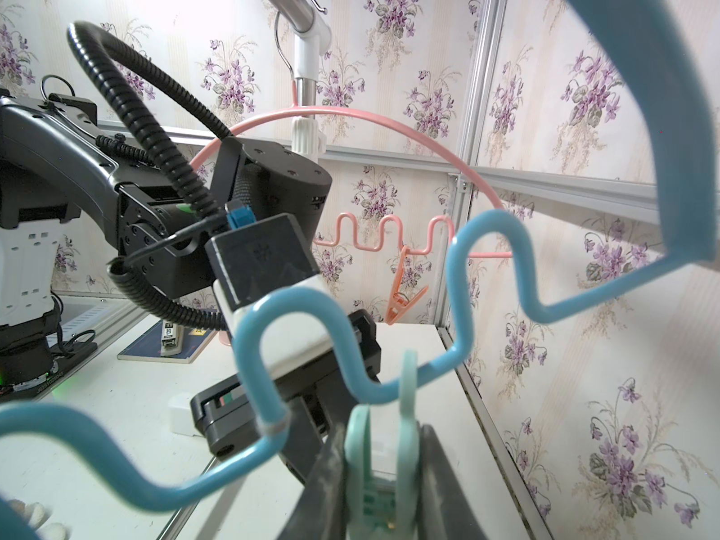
How far is the spot at x=312, y=121 from me, looking through this camera? No need to be exact. Use a full sentence.
Answer:
The spot at x=312, y=121 has a depth from the camera of 31cm.
Quick one: how much further out is the spot at x=122, y=399 than the spot at x=147, y=483? No need to be exact. Use a full sentence.
Answer:
The offset in depth of the spot at x=122, y=399 relative to the spot at x=147, y=483 is 45cm.
The spot at x=623, y=167 further away than the spot at x=506, y=339? (Y/N)
Answer:
N
If you measured straight from the spot at x=122, y=399 to the spot at x=506, y=339 with a ruler, what would you get? No need to be exact. Use a full sentence.
Answer:
The Euclidean distance from the spot at x=122, y=399 to the spot at x=506, y=339 measures 65cm.
Where along the depth axis is the spot at x=137, y=22, counting from the camera? No need to be exact. Tell me briefly.
Answer:
The spot at x=137, y=22 lies at roughly 66cm from the camera.
